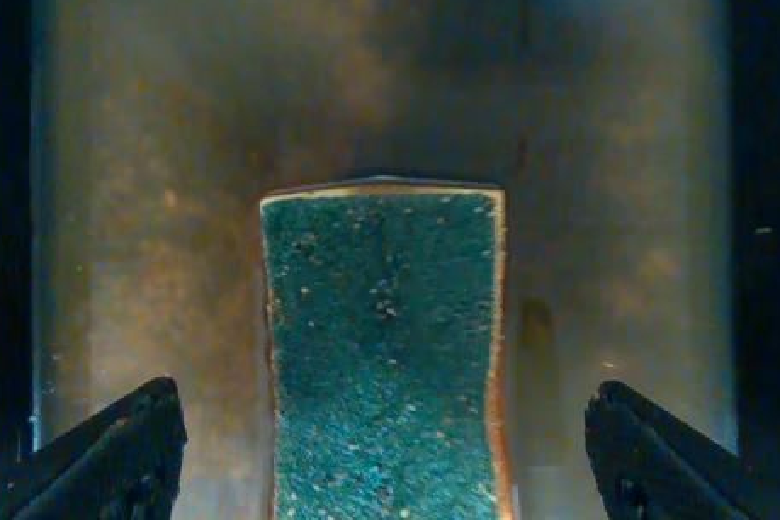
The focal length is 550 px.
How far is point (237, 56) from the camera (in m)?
0.15
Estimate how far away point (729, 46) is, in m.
0.14
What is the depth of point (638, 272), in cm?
14.0
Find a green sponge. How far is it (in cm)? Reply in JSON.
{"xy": [383, 350], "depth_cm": 11.6}
